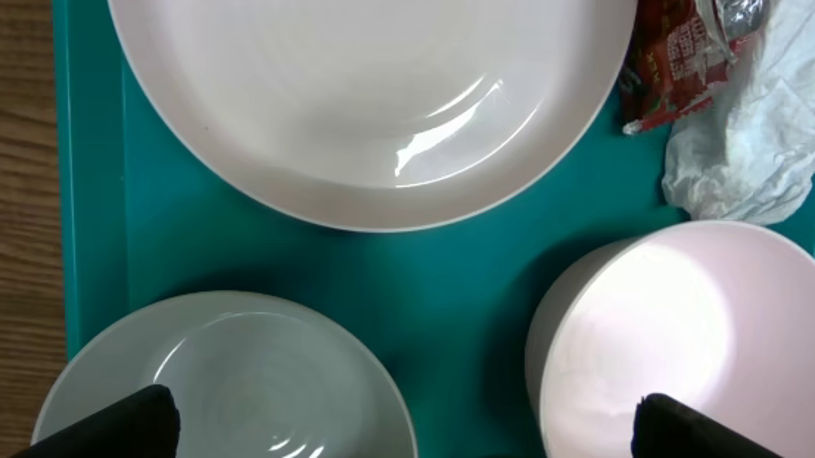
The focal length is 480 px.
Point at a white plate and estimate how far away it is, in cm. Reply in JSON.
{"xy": [379, 97], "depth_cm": 18.7}
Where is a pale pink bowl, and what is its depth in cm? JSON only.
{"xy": [693, 314], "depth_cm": 20.9}
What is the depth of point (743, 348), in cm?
20.5
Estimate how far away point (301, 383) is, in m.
0.193
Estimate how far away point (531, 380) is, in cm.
18.0
